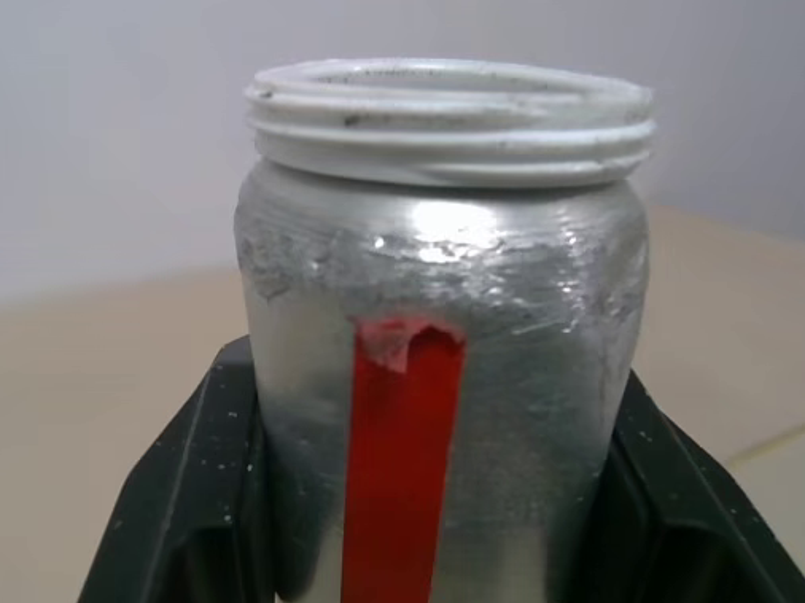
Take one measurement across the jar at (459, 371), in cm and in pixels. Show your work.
True size ≈ 3.8 cm
Endpoints: (255, 363), (627, 379)
Size in pixels = √((627 - 255)² + (379 - 363)²) = 372 px
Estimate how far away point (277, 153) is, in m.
0.061
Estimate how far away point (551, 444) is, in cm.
6.0
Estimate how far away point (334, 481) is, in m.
0.063
